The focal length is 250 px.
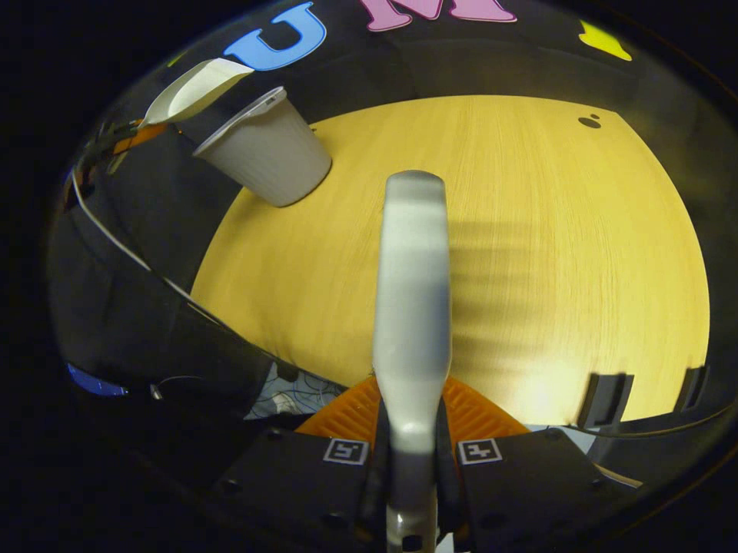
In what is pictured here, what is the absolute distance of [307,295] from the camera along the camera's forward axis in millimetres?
373

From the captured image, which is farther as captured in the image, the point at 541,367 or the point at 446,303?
the point at 541,367

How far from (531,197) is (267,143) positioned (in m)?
0.427

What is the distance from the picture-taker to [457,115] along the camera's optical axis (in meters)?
0.397

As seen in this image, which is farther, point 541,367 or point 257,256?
point 257,256

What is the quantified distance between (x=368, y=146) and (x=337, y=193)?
0.156 meters

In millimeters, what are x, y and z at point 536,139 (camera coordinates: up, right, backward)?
(284, 283, -294)

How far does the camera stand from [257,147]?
333mm

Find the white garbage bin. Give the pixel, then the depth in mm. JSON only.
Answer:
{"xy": [268, 150], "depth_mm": 351}

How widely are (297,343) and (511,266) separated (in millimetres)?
319

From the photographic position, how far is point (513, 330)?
0.224m

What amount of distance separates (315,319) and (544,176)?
1.379 ft

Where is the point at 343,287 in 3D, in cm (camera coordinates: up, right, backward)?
(-1.8, -3.7, -34.7)

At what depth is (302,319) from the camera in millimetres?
361

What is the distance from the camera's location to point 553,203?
0.248 meters

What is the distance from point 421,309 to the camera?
9.2 cm

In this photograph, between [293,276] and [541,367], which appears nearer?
[541,367]

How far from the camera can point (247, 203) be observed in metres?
0.614

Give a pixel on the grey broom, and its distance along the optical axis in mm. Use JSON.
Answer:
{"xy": [410, 292], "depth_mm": 95}
